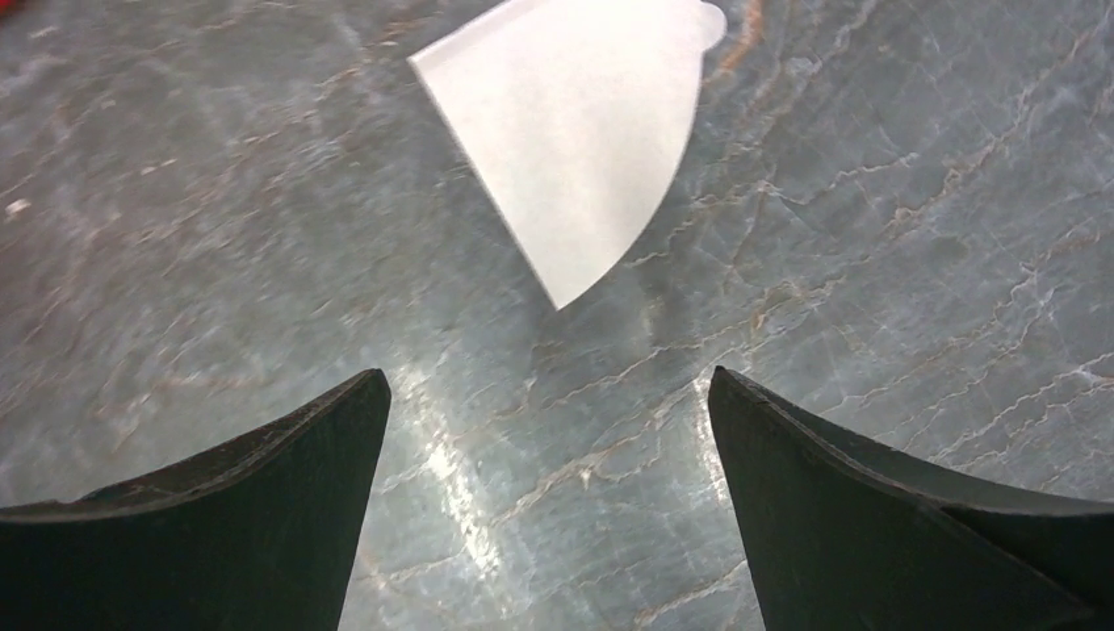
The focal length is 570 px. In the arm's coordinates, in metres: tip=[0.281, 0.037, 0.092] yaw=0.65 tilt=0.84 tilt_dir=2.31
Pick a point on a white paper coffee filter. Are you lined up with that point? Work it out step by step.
White paper coffee filter: at (562, 79)
Going straight down, the gripper lands at: (570, 348)
Gap right in the image ≈ -0.001 m
Gap up in the image ≈ 0.109 m
Image right, in the arm's axes = (cos(yaw), sin(yaw)) = (cos(0.65), sin(0.65)) = (0.796, 0.605)
Image up, in the arm's axes = (-sin(yaw), cos(yaw)) = (-0.605, 0.796)
Move = gap right × image right + gap up × image up = -0.001 × (0.796, 0.605) + 0.109 × (-0.605, 0.796) = (-0.067, 0.086) m
Target = tip + move = (0.281, 0.037) + (-0.067, 0.086) = (0.214, 0.123) m
Length of the move = √((-0.067)² + 0.086²) = 0.109 m
Lined up (within 0.02 m)? 0.109 ≥ 0.02, so no
